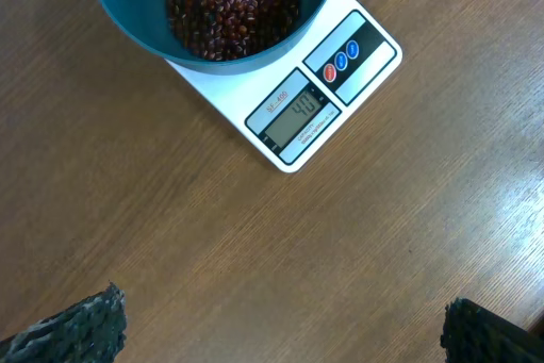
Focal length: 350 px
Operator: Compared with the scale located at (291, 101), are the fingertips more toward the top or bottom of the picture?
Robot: The fingertips are nearer the bottom of the picture than the scale located at (291, 101).
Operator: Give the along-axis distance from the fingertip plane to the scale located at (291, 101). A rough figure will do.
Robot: 23 cm along the approach axis.
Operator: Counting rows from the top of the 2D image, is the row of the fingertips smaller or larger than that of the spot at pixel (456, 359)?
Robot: The row number is smaller for the fingertips.
